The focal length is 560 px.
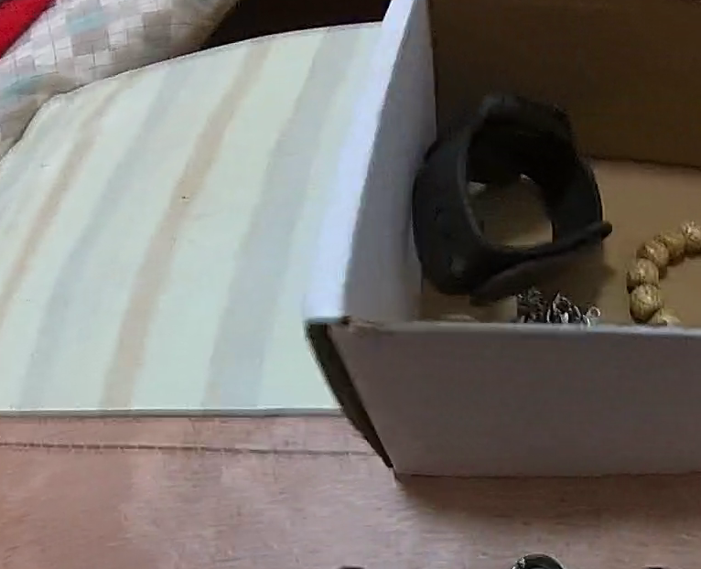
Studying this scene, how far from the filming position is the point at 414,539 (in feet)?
0.398

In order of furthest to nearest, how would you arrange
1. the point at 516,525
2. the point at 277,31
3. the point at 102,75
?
the point at 277,31 > the point at 102,75 > the point at 516,525

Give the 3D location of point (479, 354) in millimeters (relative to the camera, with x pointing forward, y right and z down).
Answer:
(76, 18, 10)

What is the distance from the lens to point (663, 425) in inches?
3.52

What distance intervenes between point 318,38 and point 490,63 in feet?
0.454

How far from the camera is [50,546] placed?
14.2 cm

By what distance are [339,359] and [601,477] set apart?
79mm

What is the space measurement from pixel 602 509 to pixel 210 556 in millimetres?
100

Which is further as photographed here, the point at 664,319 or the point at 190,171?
the point at 190,171

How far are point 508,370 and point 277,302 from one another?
0.104m

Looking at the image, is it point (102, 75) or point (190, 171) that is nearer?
point (190, 171)

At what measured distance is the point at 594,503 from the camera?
0.116 metres

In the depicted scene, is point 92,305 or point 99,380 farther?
point 92,305

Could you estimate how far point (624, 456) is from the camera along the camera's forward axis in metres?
0.105

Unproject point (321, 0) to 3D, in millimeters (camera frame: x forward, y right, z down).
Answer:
(1325, -119, -737)

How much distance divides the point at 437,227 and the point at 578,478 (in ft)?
0.227

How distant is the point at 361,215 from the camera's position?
8.8 centimetres

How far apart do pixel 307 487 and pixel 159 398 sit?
57 mm

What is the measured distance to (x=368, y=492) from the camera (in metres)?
0.131

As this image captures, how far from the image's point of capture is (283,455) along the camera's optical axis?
0.465 feet

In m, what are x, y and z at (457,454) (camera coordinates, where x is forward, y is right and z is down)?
(0.113, 0.022, 0.036)

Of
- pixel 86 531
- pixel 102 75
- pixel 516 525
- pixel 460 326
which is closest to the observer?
pixel 460 326

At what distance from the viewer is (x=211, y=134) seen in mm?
236
